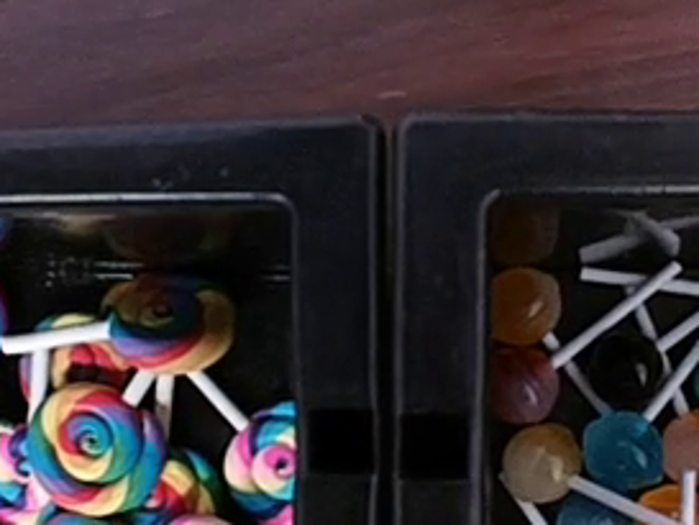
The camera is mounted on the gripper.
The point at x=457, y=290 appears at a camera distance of 3.7 in.
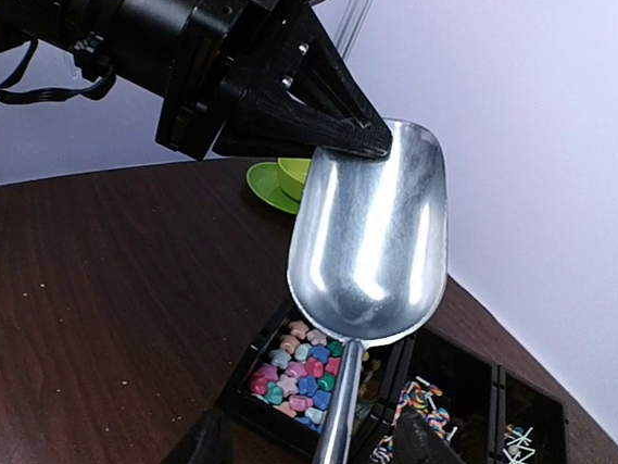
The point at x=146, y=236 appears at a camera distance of 16.9 in.
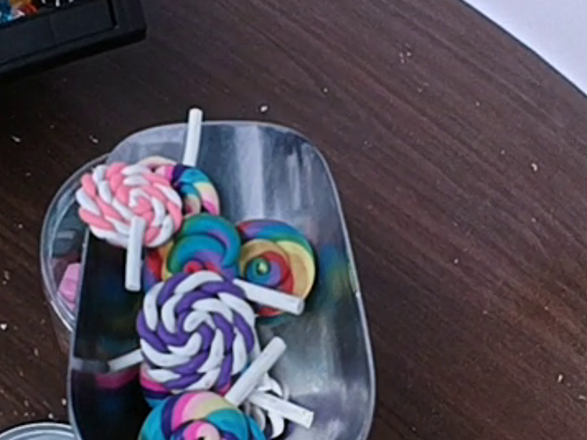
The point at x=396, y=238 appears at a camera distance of 13.7 in.
